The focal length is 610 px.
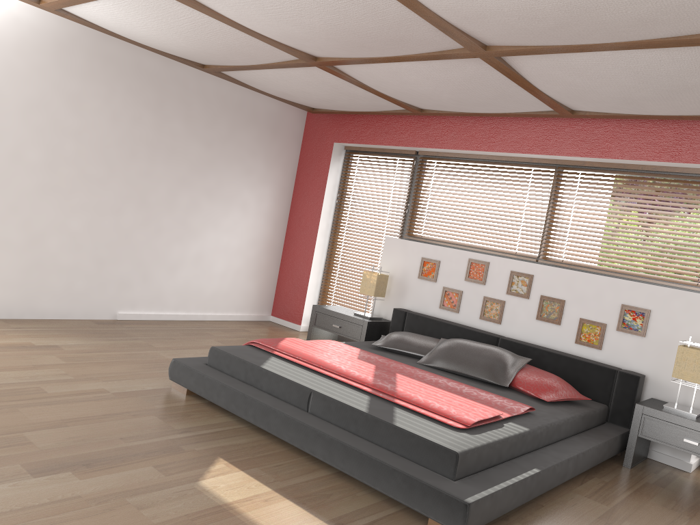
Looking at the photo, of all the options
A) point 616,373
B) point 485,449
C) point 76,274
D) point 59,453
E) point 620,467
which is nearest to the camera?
point 59,453

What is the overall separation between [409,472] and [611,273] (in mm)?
2883

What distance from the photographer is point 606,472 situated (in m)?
3.78

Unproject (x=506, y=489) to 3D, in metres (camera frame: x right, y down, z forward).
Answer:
(0.70, 1.02, 2.72)

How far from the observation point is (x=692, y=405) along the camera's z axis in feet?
12.9

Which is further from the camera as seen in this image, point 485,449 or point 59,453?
point 485,449

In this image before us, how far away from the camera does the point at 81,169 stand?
16.7ft

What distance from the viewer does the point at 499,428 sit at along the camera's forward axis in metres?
3.18

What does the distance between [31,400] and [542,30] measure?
3254 millimetres

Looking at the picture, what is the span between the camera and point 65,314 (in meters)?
5.21

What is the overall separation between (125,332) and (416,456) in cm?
322

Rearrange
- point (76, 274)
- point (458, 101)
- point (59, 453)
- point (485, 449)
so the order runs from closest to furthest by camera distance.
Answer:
point (59, 453) < point (485, 449) < point (458, 101) < point (76, 274)

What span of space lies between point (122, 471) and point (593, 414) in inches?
117

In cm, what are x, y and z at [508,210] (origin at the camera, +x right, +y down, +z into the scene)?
(141, -46, 542)

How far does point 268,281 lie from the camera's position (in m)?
6.90

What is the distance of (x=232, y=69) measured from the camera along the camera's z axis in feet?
17.0

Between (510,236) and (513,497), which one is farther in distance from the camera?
(510,236)

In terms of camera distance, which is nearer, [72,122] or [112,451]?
[112,451]

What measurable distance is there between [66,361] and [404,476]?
2.51m

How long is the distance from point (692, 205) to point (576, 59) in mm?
1814

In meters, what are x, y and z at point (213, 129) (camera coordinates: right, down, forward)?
(-1.35, -1.32, 6.00)

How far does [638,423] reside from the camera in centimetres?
392

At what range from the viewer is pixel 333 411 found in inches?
124
